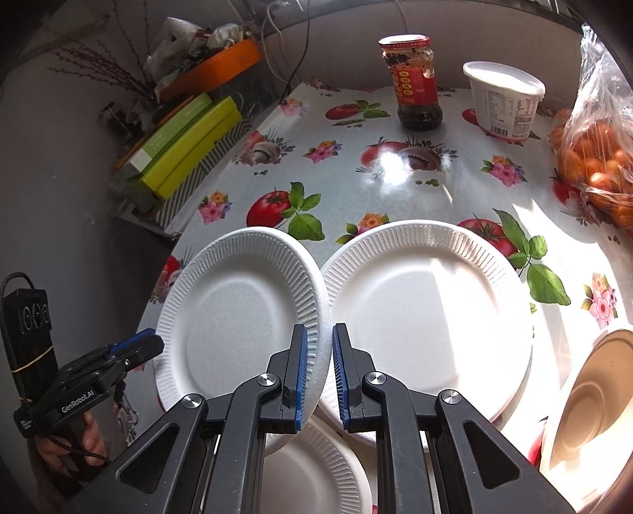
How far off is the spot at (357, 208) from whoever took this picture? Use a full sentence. From where the picture was taken, the spot at (357, 208) is about 0.248m away.
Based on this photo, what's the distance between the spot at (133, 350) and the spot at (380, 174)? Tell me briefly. Straight-line distance, the spot at (133, 350) to the spot at (380, 174): 0.306m.
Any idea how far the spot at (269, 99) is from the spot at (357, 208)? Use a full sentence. The distance of the spot at (269, 99) from the spot at (357, 208) is about 0.548m.
